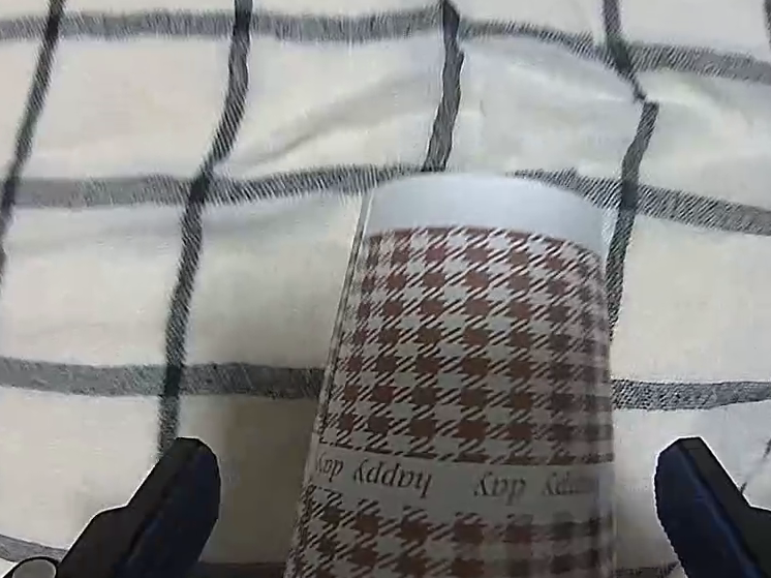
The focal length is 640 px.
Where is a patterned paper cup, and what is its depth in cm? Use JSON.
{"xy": [453, 553], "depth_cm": 9.2}
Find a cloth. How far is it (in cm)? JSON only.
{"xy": [28, 226], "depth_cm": 14.8}
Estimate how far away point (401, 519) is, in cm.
9.5
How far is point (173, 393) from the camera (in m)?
0.149
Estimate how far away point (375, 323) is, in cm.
11.0
